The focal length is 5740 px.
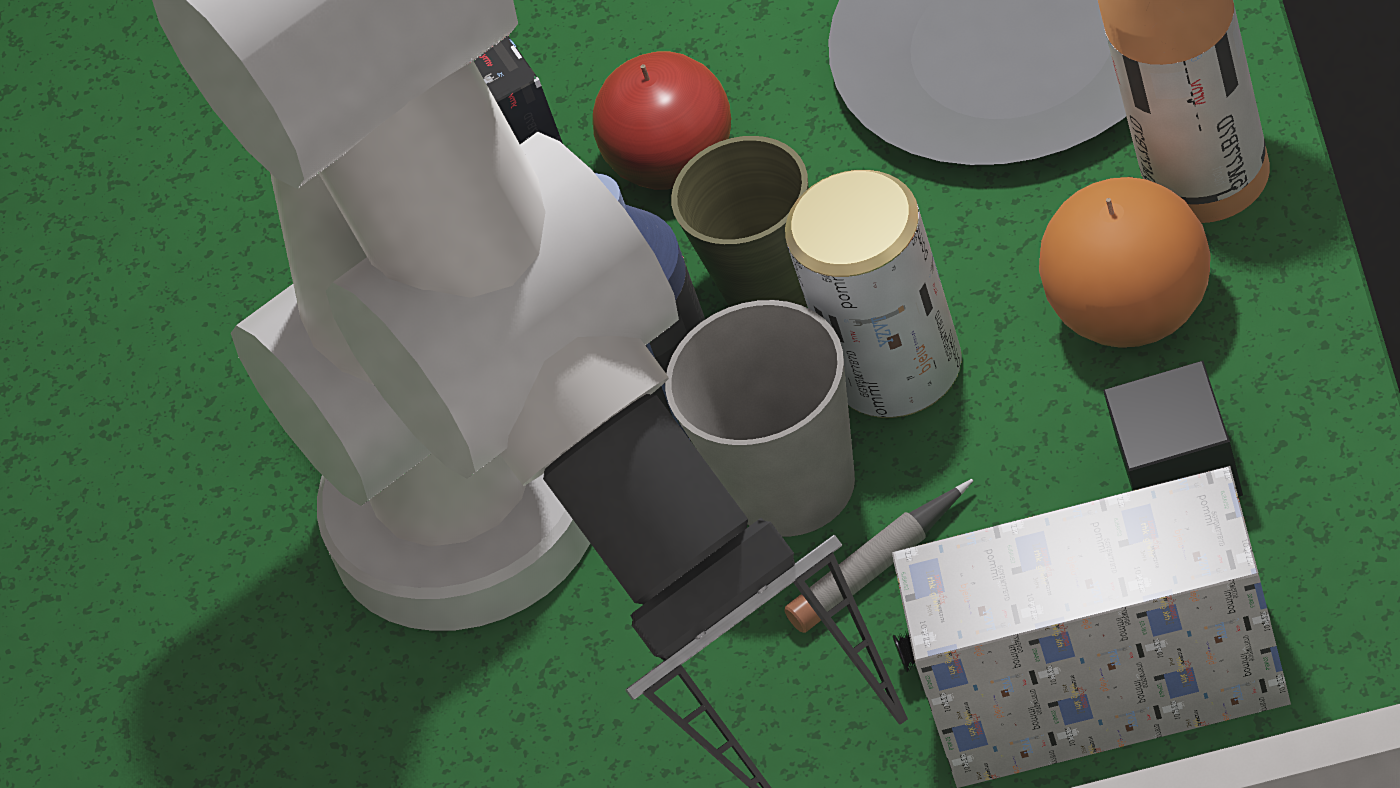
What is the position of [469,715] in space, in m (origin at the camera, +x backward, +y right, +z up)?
(-2.803, -0.112, -0.157)

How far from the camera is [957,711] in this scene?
266.5 centimetres

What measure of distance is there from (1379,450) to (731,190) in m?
0.362

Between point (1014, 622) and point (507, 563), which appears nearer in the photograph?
point (1014, 622)

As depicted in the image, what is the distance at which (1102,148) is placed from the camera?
293.4cm

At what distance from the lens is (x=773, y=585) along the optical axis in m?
2.537

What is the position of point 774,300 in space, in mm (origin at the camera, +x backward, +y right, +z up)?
(-2798, 36, 46)

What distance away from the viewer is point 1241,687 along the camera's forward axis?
268.3cm

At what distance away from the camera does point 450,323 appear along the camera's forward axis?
249.2cm

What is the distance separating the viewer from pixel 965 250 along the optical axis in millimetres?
2913

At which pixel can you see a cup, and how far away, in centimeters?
(768, 411), 284.6 centimeters

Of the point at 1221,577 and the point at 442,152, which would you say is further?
the point at 1221,577

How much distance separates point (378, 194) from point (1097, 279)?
47.2cm

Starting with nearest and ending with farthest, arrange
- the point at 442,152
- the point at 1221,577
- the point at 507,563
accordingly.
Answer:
the point at 442,152 < the point at 1221,577 < the point at 507,563

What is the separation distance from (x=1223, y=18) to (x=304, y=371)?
18.93 inches

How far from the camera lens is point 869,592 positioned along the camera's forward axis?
2794mm

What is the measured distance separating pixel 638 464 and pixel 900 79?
0.521m

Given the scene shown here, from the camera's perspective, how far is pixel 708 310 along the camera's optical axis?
2.926 meters

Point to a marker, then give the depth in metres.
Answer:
(873, 557), 2.788 metres
